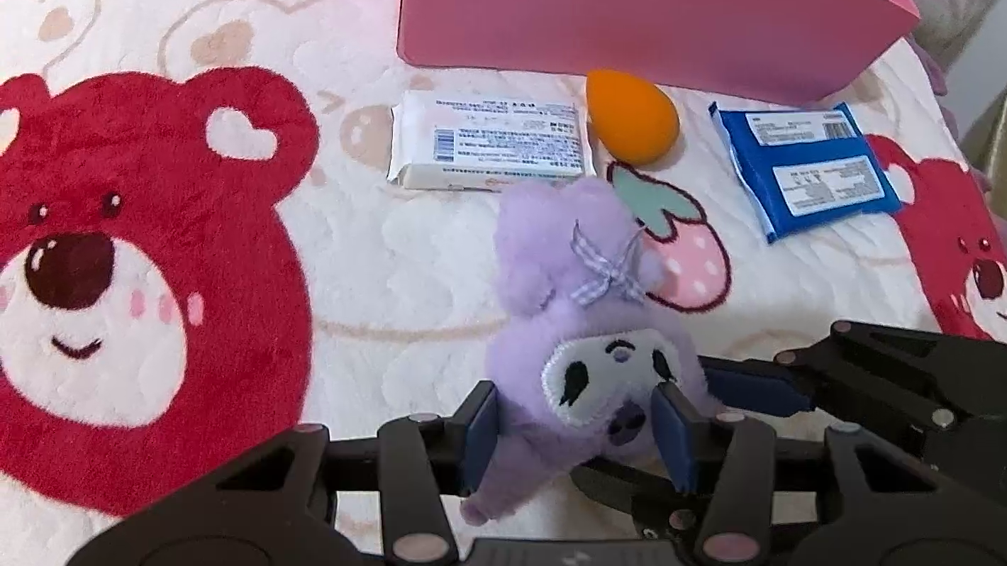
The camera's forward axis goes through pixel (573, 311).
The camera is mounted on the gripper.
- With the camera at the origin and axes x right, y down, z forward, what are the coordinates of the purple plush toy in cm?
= (0.3, 1.6, 15.6)
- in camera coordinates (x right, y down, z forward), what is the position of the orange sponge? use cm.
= (2.7, -6.9, 23.2)
